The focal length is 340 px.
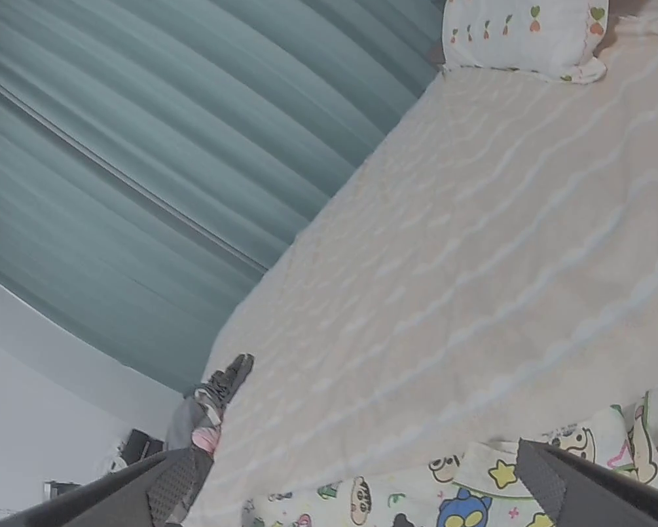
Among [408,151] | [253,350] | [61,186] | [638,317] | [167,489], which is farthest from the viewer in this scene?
[61,186]

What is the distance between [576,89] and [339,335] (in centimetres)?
54.9

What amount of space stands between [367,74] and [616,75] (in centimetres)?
114.3

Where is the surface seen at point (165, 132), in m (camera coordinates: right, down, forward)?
(-0.780, -0.625, 1.483)

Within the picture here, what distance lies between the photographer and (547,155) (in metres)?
0.377

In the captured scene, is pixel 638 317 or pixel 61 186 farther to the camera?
pixel 61 186

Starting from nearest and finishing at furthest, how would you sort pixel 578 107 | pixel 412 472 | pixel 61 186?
pixel 412 472
pixel 578 107
pixel 61 186

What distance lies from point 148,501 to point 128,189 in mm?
1930

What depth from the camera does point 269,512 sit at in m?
0.423

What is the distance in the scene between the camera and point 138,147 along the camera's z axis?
4.998ft

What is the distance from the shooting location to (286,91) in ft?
4.494

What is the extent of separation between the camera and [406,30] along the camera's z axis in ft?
4.112

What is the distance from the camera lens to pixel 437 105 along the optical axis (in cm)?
85.1

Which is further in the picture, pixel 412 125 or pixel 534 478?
pixel 412 125

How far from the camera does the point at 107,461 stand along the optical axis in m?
2.078

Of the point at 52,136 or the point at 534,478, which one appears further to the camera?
the point at 52,136

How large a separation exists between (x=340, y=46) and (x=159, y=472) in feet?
4.971

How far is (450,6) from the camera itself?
0.778 meters

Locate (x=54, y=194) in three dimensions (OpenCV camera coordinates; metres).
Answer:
(-1.608, -0.421, 1.656)

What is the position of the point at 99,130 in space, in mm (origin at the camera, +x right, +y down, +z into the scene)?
(-1161, -677, 1474)

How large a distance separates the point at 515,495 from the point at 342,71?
1.484 meters

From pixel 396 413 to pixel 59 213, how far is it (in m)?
2.222

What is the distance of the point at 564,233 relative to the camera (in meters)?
0.296
